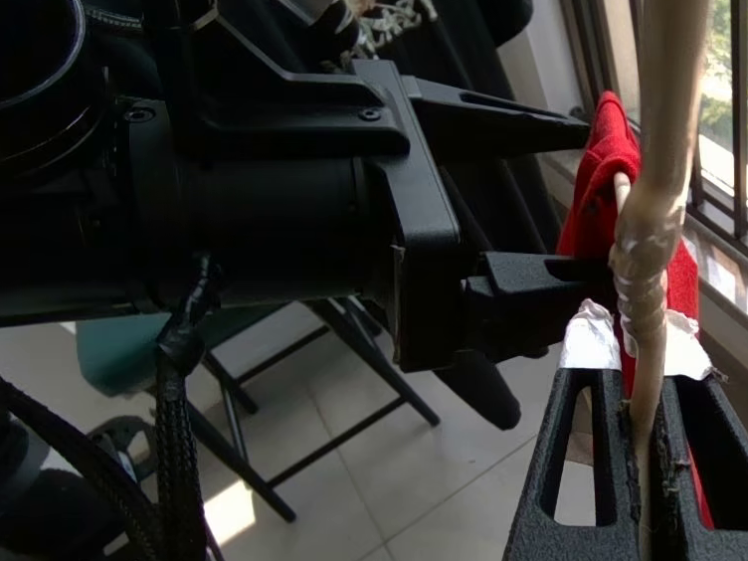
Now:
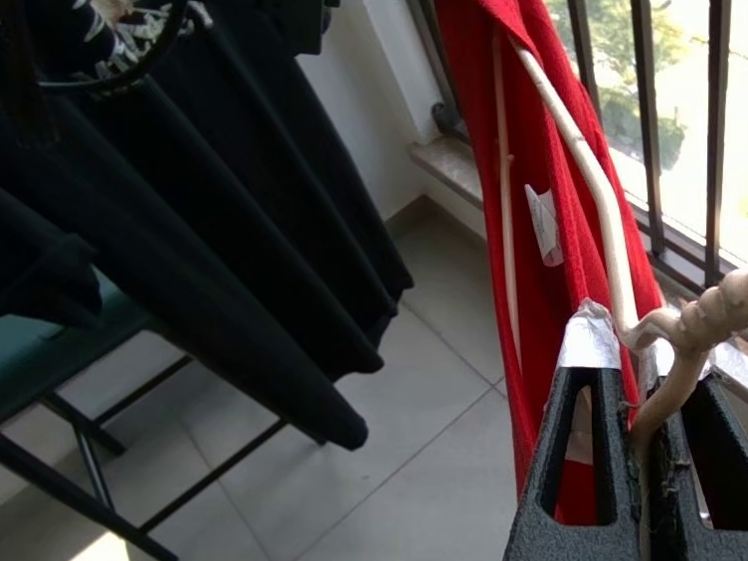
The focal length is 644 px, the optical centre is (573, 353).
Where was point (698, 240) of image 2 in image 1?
out of view
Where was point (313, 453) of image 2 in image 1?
[425, 432]
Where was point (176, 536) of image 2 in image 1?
[296, 495]
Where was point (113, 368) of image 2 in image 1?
[255, 334]
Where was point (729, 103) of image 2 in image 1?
out of view
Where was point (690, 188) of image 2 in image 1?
out of view
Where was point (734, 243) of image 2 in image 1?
out of view
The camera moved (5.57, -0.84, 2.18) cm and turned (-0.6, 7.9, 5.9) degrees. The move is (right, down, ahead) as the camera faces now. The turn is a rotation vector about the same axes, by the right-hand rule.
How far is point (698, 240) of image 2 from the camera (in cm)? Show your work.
Same point in image 1: out of view, so can't triangulate
Depth ≈ 114.5 cm
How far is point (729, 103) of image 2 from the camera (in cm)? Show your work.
Same point in image 1: out of view, so can't triangulate
Depth ≈ 85.2 cm
